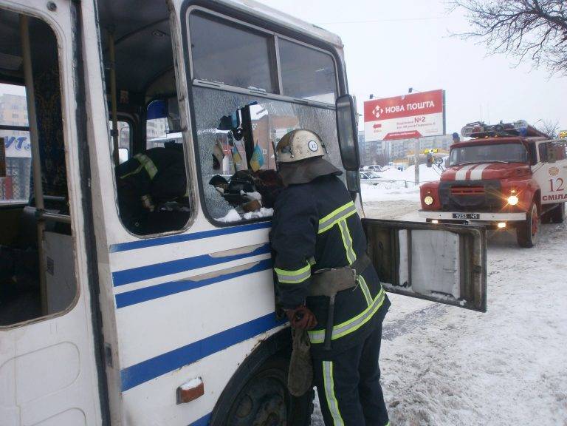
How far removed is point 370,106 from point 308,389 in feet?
102

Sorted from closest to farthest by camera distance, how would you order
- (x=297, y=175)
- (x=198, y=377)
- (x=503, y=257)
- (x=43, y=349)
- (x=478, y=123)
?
(x=43, y=349) < (x=198, y=377) < (x=297, y=175) < (x=503, y=257) < (x=478, y=123)

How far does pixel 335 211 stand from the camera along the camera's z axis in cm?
224

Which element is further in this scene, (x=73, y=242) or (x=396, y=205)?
(x=396, y=205)

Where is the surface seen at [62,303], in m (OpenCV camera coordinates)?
(-1.10, 0.45, 2.02)

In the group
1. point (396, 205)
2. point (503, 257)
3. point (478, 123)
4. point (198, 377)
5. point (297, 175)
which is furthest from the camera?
point (396, 205)

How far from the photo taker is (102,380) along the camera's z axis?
1.59 metres

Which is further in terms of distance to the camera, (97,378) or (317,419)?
(317,419)

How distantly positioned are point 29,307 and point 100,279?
1241 mm

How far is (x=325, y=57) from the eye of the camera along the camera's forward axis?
9.09ft

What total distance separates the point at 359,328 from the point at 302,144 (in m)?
1.08

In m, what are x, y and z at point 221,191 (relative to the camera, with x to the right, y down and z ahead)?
(-0.32, -0.11, 2.09)

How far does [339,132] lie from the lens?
8.77 feet

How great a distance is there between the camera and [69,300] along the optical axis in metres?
1.93

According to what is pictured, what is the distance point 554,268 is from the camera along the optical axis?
6473 millimetres

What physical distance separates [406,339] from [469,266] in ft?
6.53

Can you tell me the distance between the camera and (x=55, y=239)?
2.00 m

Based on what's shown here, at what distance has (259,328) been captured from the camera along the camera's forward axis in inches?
84.6

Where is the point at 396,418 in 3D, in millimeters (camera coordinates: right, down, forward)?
(819, 1496, 2959)

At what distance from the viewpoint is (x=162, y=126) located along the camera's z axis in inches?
131

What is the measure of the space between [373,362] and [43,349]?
1.87 metres

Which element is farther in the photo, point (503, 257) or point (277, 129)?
point (503, 257)

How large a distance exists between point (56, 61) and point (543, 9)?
47.3 ft
